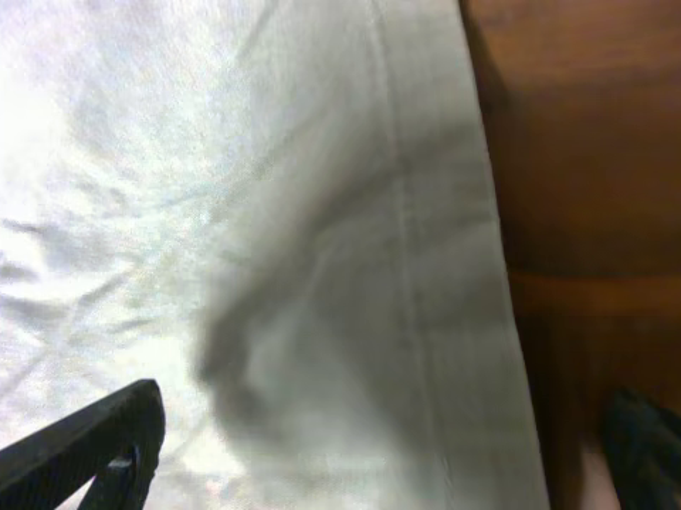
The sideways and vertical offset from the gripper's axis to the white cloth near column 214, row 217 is 4.6 cm to the left and 2.8 cm up.
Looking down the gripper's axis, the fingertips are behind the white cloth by 4.5 cm.
